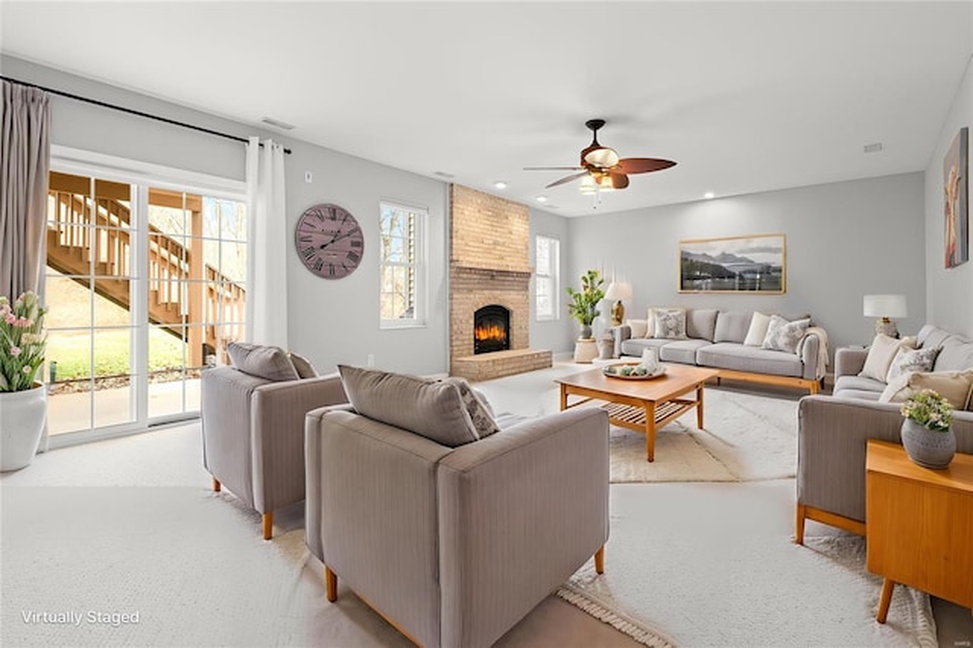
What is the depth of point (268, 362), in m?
2.29
